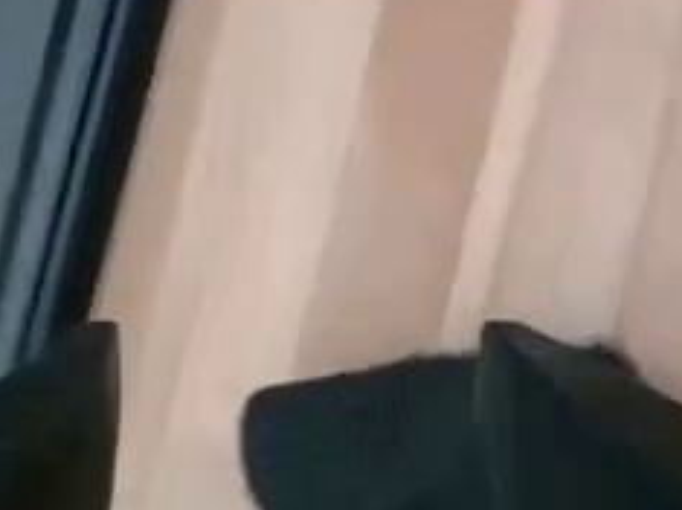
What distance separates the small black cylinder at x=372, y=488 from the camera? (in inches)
The camera is 9.2 in from the small black cylinder at x=372, y=488.
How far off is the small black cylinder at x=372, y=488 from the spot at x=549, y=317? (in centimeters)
The distance is about 6.3 cm.
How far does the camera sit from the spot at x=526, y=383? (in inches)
It's 3.9 in away.
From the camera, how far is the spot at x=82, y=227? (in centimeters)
It's roughly 34.1 cm from the lens.
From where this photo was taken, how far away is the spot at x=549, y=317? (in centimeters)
Its depth is about 25.2 cm.
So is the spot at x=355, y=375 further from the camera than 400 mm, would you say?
no
